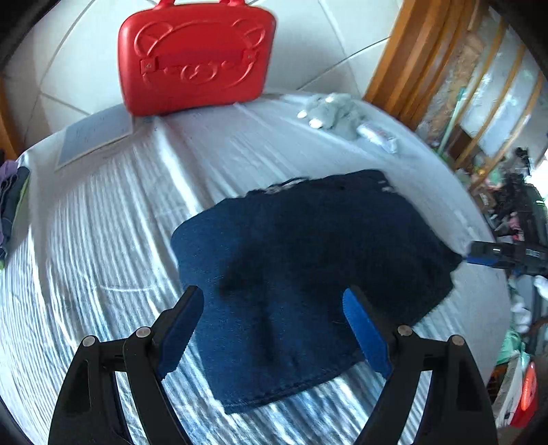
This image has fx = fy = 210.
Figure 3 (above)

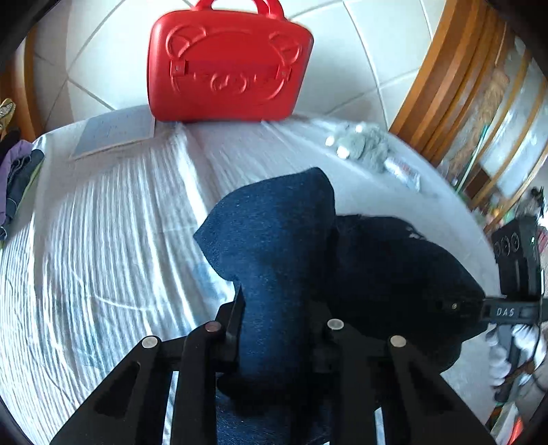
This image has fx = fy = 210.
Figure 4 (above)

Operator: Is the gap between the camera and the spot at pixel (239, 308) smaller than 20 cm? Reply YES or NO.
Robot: YES
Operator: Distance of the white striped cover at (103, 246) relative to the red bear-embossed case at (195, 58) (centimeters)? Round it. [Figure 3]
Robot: The estimated distance from the white striped cover at (103, 246) to the red bear-embossed case at (195, 58) is 32 cm.
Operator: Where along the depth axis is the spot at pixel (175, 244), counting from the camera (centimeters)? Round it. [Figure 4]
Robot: The spot at pixel (175, 244) sits 20 cm from the camera.
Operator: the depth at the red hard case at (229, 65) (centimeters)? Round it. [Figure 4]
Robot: Measured from the camera, the red hard case at (229, 65) is 26 cm away.
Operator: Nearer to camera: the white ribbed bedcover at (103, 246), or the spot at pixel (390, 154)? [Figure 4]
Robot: Between the white ribbed bedcover at (103, 246) and the spot at pixel (390, 154), the one that comes first in depth is the white ribbed bedcover at (103, 246).
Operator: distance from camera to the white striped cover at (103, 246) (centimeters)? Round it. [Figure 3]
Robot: Looking through the camera, the white striped cover at (103, 246) is about 18 cm away.
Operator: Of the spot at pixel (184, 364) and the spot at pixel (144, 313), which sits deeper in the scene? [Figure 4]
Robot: Measured from the camera, the farther of the spot at pixel (184, 364) and the spot at pixel (144, 313) is the spot at pixel (144, 313).
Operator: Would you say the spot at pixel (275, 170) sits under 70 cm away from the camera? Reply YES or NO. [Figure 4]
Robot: YES
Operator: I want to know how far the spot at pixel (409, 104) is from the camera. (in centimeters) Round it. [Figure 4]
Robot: The distance between the lens and the spot at pixel (409, 104) is 65 cm.
